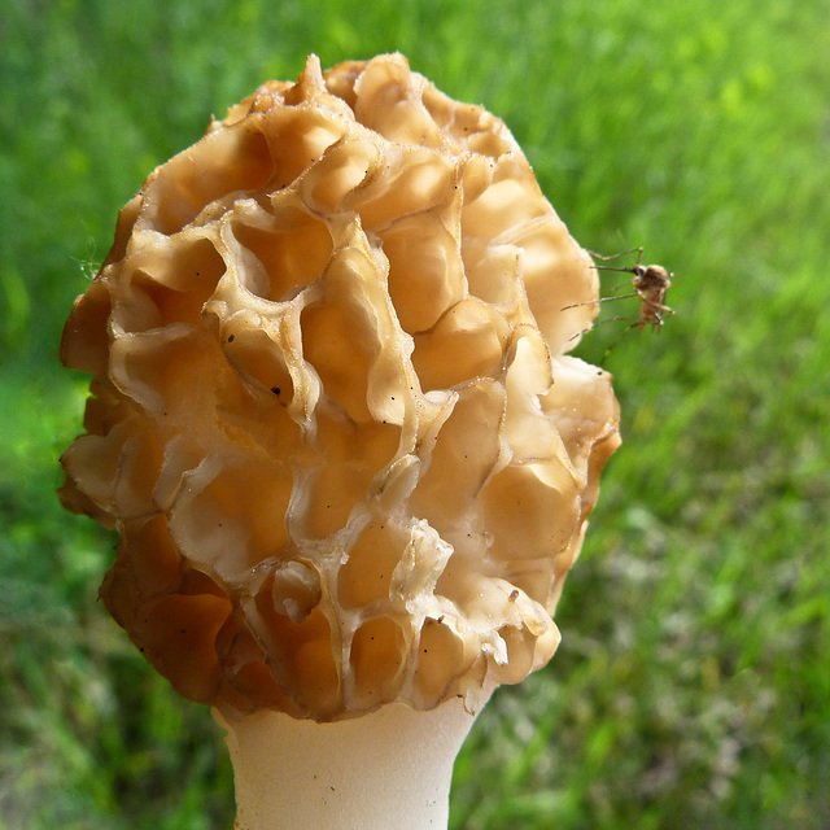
The mushroom cap is how far from the camera? Estimated at 9.6 cm.
How far off is point 422,585 from whoever took this picture? I'd say 9.4 cm.
Depth estimate for point 499,348, please. About 9.7 cm.
Tell me the distance from the viewpoint to point 213,381. 9.7 cm, roughly.
Range to point 501,546? The camera is 10.1 cm from point 501,546.
